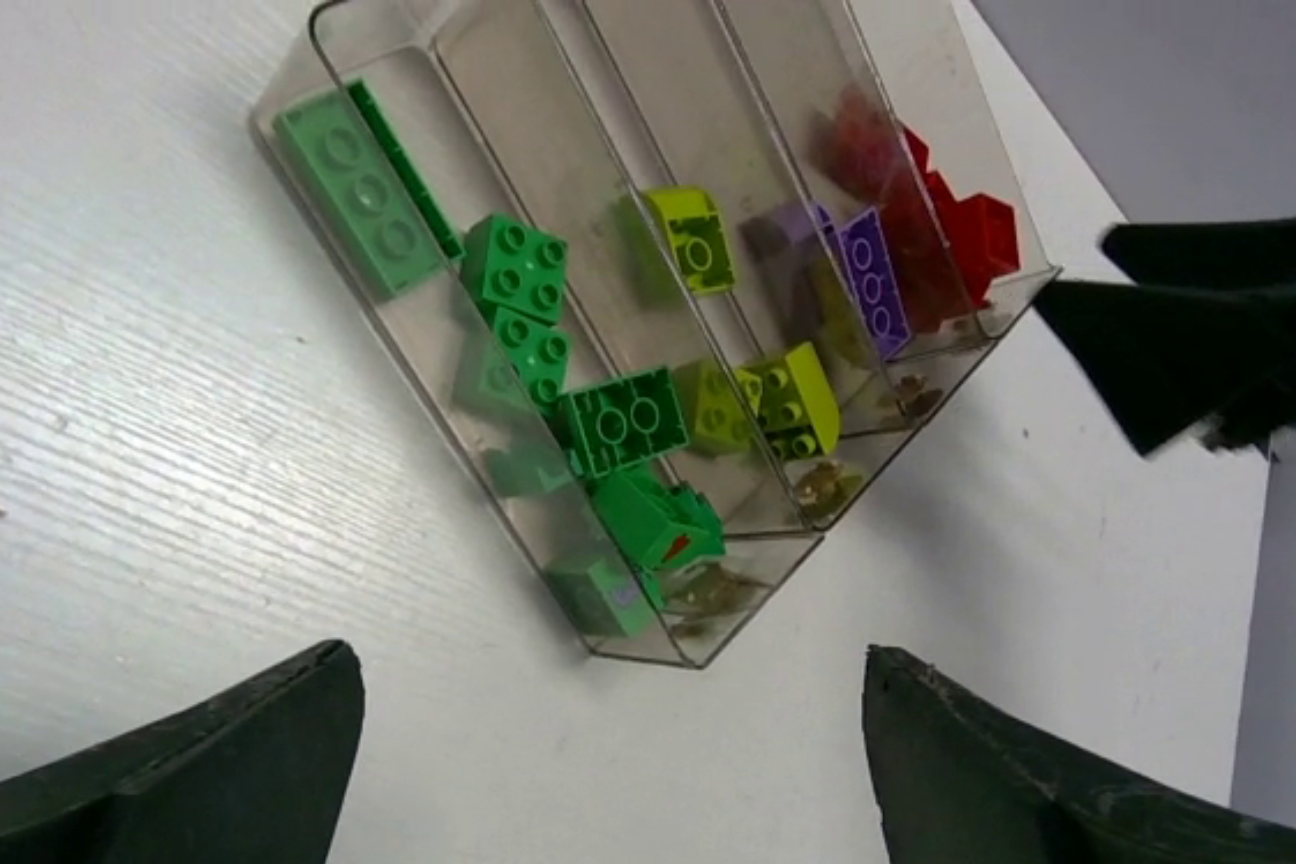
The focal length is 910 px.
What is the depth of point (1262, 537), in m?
0.861
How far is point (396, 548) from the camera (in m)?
0.315
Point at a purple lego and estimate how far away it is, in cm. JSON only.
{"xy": [860, 241], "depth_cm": 40.0}
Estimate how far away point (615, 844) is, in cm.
36.7
